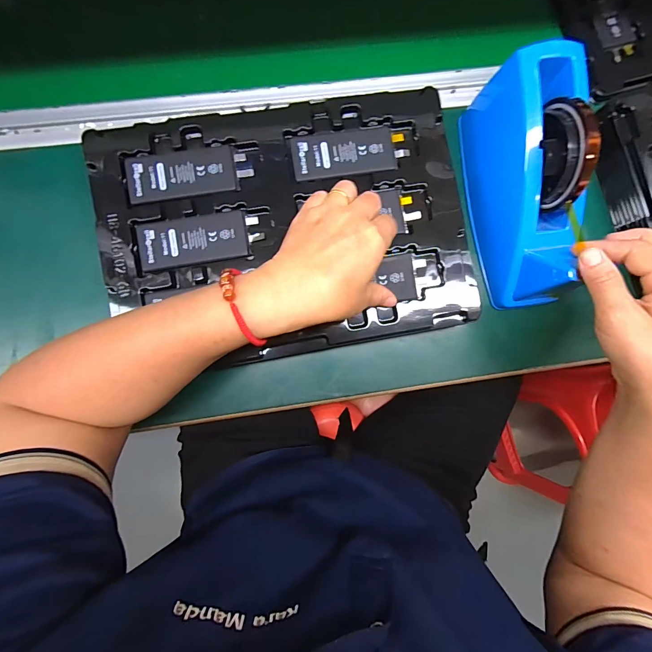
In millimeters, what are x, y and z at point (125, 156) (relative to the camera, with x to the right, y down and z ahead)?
(-180, -153, 318)

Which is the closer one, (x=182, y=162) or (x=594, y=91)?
(x=182, y=162)

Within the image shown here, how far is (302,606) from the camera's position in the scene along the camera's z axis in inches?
8.48

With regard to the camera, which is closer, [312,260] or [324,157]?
[312,260]

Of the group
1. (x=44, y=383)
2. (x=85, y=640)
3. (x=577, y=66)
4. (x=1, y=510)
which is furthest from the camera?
(x=577, y=66)

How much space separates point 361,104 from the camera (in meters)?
0.33

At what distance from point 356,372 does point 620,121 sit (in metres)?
0.37

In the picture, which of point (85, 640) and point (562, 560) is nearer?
point (85, 640)

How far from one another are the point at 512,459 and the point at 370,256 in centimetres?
91.4

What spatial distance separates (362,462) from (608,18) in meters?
0.59

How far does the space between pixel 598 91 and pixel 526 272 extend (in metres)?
0.24

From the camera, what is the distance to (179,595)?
213 mm

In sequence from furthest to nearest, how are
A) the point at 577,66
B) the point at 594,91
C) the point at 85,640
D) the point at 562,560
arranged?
the point at 594,91 > the point at 562,560 > the point at 577,66 > the point at 85,640

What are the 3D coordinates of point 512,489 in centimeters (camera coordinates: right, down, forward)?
(45.7, 39.8, 85.6)

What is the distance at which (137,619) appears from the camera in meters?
0.19

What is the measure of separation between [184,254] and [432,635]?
33.5 centimetres

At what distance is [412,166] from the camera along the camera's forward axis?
0.33 m

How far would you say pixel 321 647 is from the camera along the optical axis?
0.576ft

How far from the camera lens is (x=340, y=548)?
0.27m

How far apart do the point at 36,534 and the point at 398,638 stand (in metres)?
0.21

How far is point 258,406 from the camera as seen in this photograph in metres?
0.36

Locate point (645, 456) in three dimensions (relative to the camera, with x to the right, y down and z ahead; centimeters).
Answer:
(24.1, 9.8, 26.1)

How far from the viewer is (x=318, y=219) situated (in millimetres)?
257
